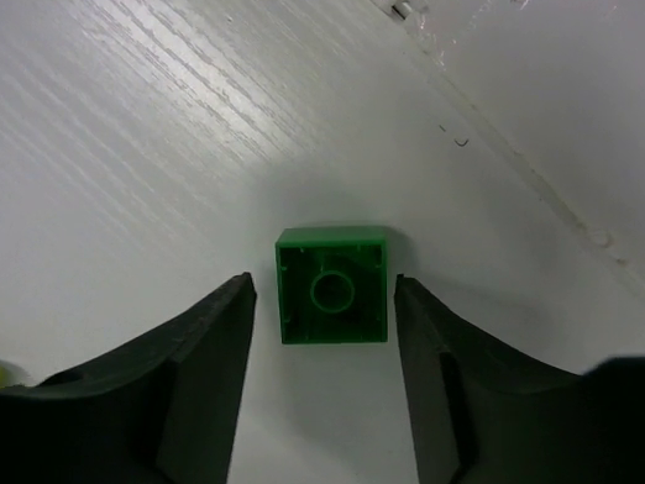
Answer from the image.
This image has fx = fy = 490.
Judging from the image, how far is the white wall at pixel (588, 69) from the dark green brick at pixel (331, 285)? Give it in centimetres.
=> about 9.9 cm
i need the depth for the white wall at pixel (588, 69)
Give it in centimetres.
=> about 13.7 cm
Which would the camera see as farther away: the spot at pixel (426, 25) or the spot at pixel (125, 205)?
=> the spot at pixel (125, 205)
